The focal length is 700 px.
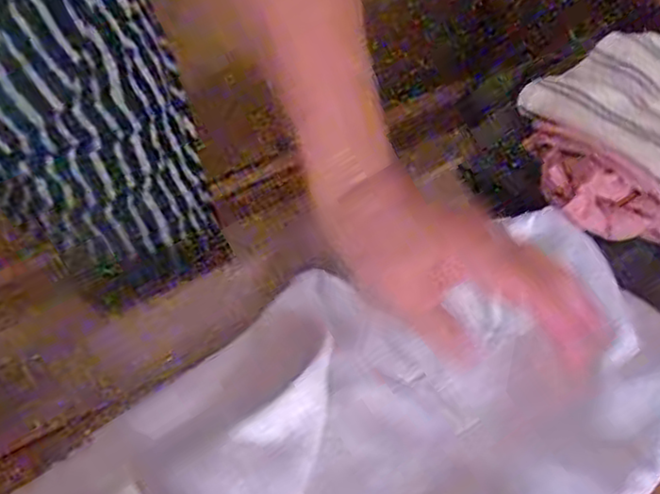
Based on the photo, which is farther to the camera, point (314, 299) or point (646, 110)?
point (646, 110)

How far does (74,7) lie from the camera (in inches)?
19.01

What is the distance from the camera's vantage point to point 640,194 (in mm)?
468

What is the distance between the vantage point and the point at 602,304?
0.458 m

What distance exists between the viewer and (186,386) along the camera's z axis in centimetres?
45.3

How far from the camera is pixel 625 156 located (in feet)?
1.601

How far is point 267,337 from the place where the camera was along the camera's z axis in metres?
0.461

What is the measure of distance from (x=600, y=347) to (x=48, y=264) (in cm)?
37.3

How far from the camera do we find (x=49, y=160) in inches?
20.78

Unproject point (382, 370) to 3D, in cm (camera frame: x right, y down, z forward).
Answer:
(3.7, 8.2, 46.9)

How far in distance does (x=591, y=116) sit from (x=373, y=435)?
295mm

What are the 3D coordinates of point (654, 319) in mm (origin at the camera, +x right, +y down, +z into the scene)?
(220, 49, 446)

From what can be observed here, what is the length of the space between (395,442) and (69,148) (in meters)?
0.303

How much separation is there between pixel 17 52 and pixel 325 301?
241mm

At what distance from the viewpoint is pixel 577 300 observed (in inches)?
18.41

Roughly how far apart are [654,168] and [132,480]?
1.282ft

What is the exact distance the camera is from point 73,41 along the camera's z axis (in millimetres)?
492

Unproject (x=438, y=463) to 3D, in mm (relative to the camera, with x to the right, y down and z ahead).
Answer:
(69, 136, 434)

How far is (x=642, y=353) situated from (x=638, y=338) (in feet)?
0.033
